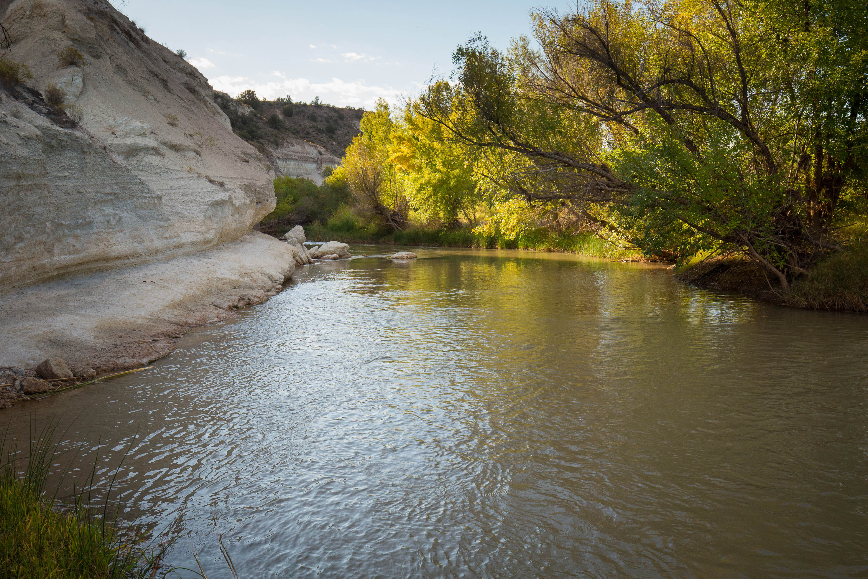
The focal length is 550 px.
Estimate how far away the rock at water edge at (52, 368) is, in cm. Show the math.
Opposite edges: (36, 372), (69, 369)
Actual span ≈ 36.8 cm
Span in pixels = sqrt((69 - 36)^2 + (372 - 369)^2) = 33 px
Distance from the camera = focal length * actual span / span in pixels = 550 * 36.8 / 33 = 613.3 cm
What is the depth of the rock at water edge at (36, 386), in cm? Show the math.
Opposite edges: (22, 390), (50, 386)
Actual span ≈ 30.4 cm
Span in pixels = sqrt((50 - 22)^2 + (390 - 386)^2) = 28 px
Distance from the camera = focal length * actual span / span in pixels = 550 * 30.4 / 28 = 597.1 cm
